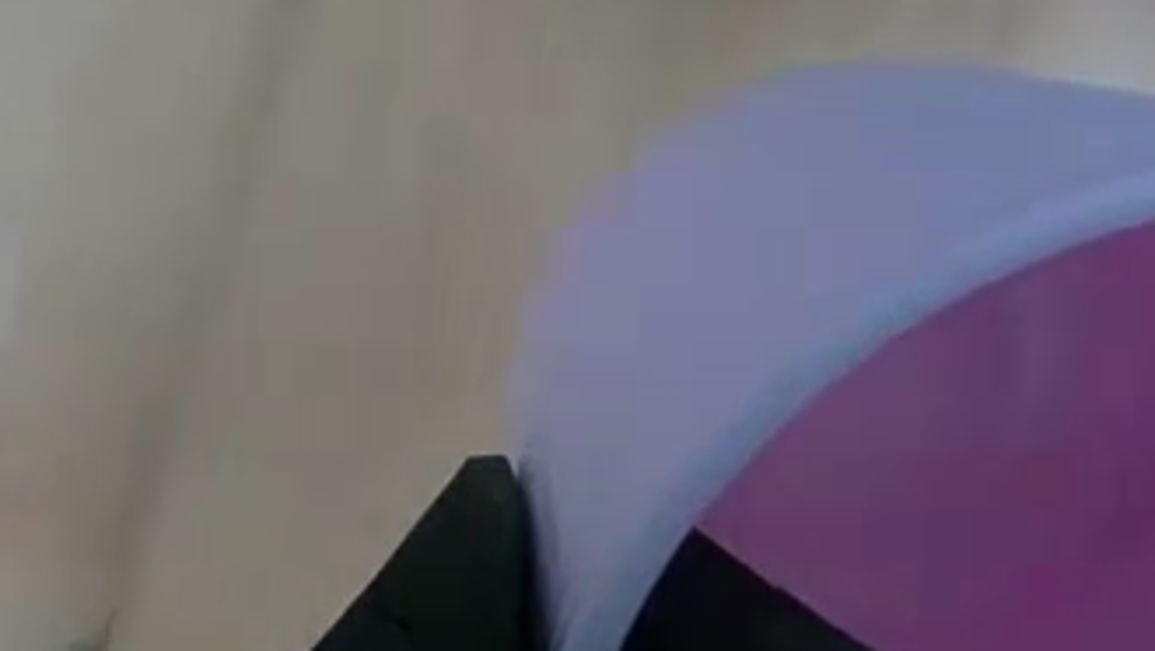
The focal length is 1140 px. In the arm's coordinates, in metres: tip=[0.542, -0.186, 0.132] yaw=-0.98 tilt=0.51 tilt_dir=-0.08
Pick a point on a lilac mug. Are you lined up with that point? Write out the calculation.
Lilac mug: at (831, 267)
Where the gripper would land: (330, 449)
Offset right in the image: about 0.004 m
Offset up in the image: about 0.020 m
Image right, in the arm's axes = (cos(yaw), sin(yaw)) = (cos(-0.98), sin(-0.98)) = (0.557, -0.830)
Image up, in the arm's axes = (-sin(yaw), cos(yaw)) = (0.830, 0.557)
Move = offset right * image right + offset up * image up = 0.004 * (0.557, -0.830) + 0.020 * (0.830, 0.557) = (0.019, 0.008) m
New position = tip + move = (0.542, -0.186) + (0.019, 0.008) = (0.561, -0.178) m
Distance to move = sqrt(0.019^2 + 0.008^2) = 0.021 m
Lined up (within 0.02 m)? 0.021 >= 0.02, so no
